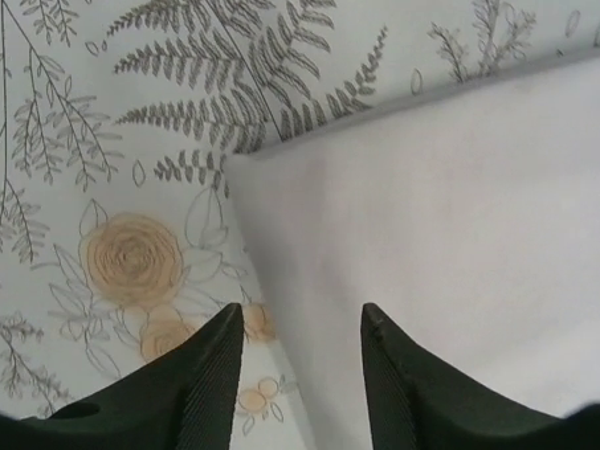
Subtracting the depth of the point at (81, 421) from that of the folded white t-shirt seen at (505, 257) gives 0.124m.
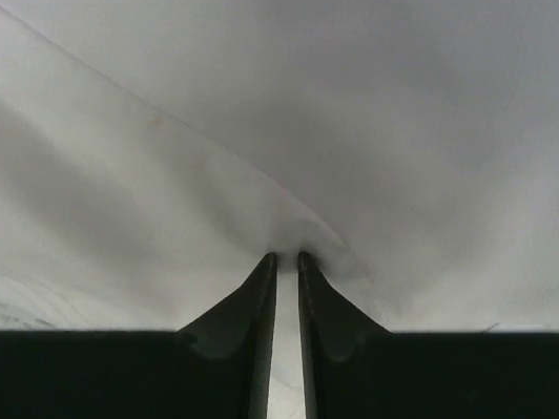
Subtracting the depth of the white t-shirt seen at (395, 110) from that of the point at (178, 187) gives 0.026m.
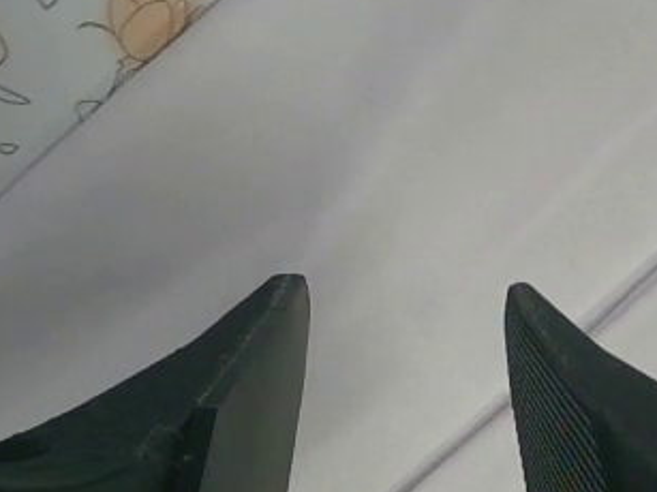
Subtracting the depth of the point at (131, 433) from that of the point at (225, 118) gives 0.105m.
